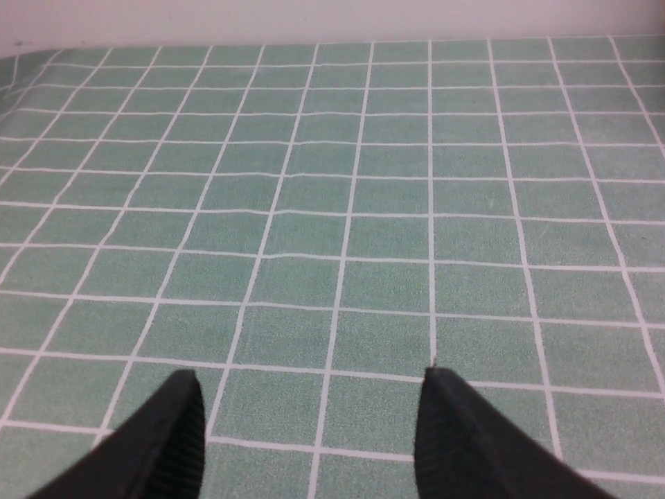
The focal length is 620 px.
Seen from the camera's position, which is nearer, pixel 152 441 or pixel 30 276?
pixel 152 441

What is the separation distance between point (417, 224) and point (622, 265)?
106 millimetres

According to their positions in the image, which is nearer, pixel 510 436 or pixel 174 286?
pixel 510 436

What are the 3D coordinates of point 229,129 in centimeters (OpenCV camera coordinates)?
(-7.4, -8.6, 44.8)

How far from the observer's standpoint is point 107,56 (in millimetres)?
547

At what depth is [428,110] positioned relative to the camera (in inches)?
17.93

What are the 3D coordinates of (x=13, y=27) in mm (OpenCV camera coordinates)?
(-291, -203, 560)

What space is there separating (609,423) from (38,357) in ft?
0.840

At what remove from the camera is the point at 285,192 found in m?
0.389

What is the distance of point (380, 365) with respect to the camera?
11.19 inches

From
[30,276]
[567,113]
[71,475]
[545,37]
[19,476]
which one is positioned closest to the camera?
[71,475]

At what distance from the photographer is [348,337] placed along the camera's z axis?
0.976 feet

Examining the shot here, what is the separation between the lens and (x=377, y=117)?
452mm

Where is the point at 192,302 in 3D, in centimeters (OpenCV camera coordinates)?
(-7.2, 2.7, 31.9)

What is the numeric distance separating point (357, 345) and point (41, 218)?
21.7 cm

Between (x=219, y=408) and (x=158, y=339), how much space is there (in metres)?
0.054

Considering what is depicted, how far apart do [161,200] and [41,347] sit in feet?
0.400

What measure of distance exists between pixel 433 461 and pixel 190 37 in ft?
1.743

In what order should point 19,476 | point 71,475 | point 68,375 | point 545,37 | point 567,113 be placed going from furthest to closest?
1. point 545,37
2. point 567,113
3. point 68,375
4. point 19,476
5. point 71,475

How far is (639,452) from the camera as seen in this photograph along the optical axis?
250mm

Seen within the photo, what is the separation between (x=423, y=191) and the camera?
1.255ft

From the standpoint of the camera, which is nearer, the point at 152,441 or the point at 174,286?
the point at 152,441

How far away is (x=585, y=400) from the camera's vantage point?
268mm
